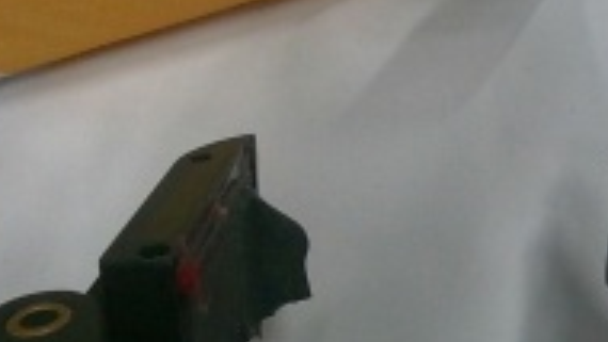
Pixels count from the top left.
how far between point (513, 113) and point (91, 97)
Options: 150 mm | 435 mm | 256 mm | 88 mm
88 mm
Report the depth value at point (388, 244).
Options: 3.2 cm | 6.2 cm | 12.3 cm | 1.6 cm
12.3 cm
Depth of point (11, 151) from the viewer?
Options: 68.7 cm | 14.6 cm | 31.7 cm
14.6 cm
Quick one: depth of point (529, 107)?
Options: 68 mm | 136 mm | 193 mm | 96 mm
136 mm
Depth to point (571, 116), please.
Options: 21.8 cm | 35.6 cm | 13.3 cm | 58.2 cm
13.3 cm
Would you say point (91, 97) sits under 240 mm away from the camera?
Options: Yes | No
Yes
